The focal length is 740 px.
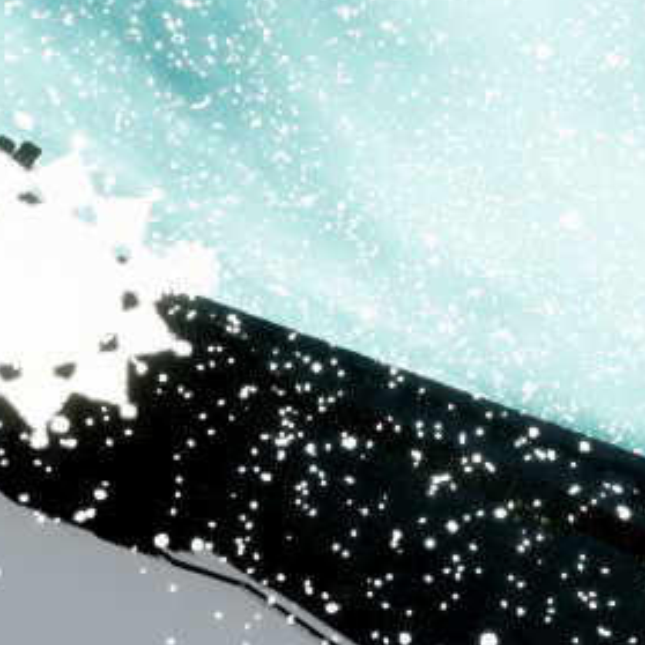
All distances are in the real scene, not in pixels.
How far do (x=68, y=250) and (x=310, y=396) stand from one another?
35692 mm

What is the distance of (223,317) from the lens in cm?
4197

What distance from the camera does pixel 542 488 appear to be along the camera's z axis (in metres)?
27.0

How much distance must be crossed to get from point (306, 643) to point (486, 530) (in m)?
7.81

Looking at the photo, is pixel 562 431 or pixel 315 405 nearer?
pixel 562 431

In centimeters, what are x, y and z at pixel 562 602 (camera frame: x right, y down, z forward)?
(838, 979, 2412)

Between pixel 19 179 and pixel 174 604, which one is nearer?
pixel 19 179

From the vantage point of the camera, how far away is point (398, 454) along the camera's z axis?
3148cm

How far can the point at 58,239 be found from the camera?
0.47 m

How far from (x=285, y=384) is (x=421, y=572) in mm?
12514

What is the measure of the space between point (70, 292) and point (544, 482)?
28554 millimetres

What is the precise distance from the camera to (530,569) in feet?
83.9

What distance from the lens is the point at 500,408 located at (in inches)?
1157

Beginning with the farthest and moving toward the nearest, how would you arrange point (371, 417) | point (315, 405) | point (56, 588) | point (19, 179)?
point (315, 405), point (371, 417), point (56, 588), point (19, 179)

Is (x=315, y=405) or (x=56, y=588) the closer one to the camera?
(x=56, y=588)

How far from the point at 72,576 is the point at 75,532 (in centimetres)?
556

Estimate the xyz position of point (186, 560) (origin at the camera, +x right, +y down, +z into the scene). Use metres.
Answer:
(-4.74, 8.74, 27.52)

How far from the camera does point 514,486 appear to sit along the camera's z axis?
2768 centimetres

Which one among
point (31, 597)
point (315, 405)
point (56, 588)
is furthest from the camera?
point (315, 405)

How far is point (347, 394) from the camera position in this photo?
34573 mm

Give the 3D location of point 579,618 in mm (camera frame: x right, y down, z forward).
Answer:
(8838, 10244, 23740)

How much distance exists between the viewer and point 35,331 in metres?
0.47

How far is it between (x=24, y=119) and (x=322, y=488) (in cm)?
2628
